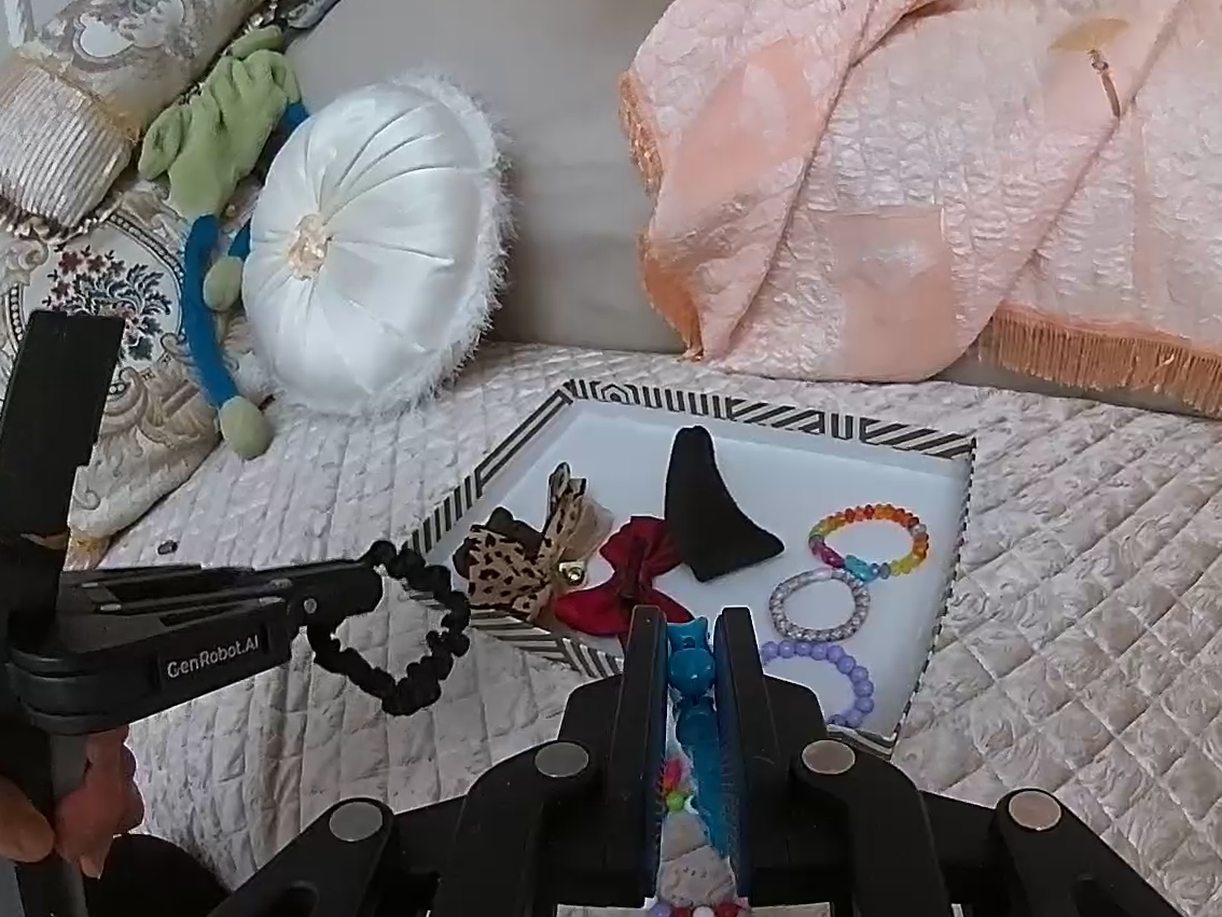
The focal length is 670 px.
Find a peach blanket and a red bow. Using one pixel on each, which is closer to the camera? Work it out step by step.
Peach blanket: at (1114, 110), depth: about 34.6 cm
Red bow: at (642, 549), depth: about 40.0 cm
Compare the depths: 34.6 < 40.0
Answer: peach blanket
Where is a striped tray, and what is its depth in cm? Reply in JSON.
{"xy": [791, 466], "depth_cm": 46.8}
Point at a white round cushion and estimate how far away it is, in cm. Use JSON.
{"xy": [378, 222], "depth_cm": 57.5}
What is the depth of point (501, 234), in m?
0.606
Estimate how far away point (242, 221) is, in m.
0.724
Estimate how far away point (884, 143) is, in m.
0.457
